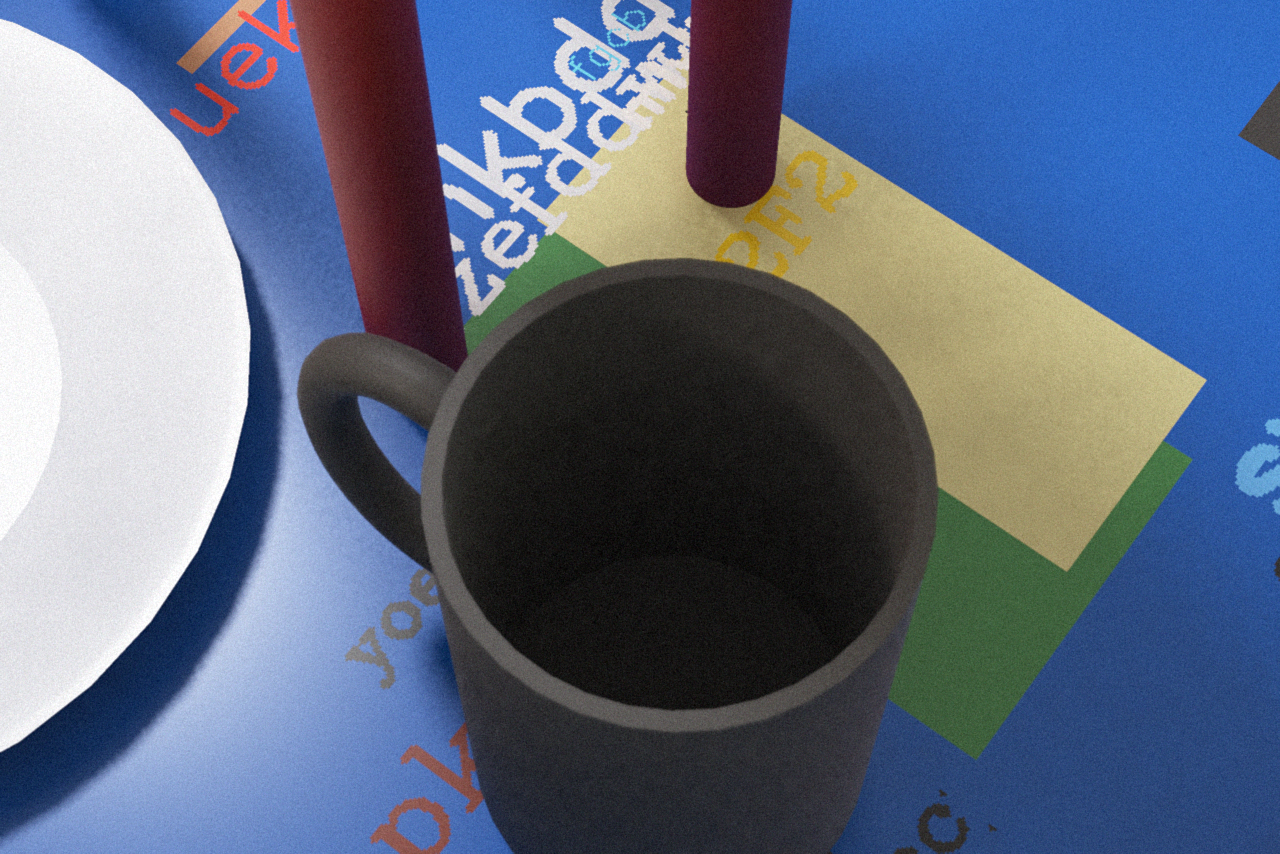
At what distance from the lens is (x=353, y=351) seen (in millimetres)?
361

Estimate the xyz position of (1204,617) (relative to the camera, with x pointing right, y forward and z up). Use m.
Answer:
(0.107, 0.444, -0.036)

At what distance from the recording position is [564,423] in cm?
38.1

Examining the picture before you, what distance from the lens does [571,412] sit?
379 mm

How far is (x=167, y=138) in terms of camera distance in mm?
471

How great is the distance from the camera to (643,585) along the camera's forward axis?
443mm

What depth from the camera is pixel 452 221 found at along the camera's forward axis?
1.581 feet

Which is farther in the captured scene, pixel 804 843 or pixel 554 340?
pixel 804 843

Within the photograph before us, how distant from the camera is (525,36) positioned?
0.50 m

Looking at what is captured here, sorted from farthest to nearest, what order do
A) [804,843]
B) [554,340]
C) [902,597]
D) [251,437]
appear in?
1. [251,437]
2. [804,843]
3. [554,340]
4. [902,597]

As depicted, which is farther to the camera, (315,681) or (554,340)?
(315,681)

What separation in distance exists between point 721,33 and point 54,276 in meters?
0.14

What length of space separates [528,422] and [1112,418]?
144 millimetres

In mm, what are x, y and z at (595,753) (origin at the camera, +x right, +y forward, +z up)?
(-6, 332, -46)

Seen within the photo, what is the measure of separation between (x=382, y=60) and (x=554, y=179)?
13.3 cm

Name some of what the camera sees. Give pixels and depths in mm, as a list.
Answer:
- mug (655, 550): 443 mm

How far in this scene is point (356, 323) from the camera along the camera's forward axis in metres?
0.47

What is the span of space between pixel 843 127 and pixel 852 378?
0.15 meters
